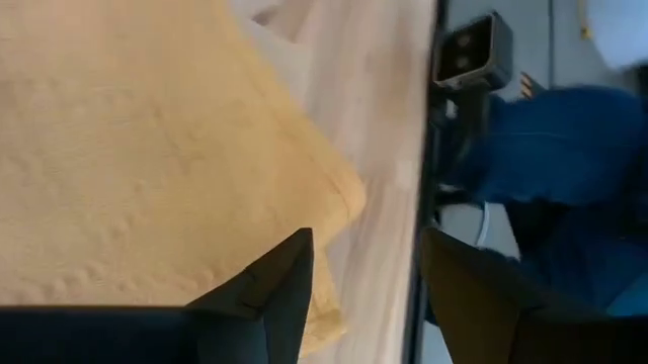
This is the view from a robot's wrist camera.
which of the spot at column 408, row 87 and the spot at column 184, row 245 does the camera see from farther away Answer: spot at column 408, row 87
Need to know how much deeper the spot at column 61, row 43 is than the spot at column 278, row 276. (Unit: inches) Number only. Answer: 2.2
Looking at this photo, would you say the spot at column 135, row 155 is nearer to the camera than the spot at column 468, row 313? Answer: no
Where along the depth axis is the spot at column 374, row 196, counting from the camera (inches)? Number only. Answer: 8.3
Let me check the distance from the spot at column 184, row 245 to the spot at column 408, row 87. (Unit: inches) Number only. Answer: 7.2
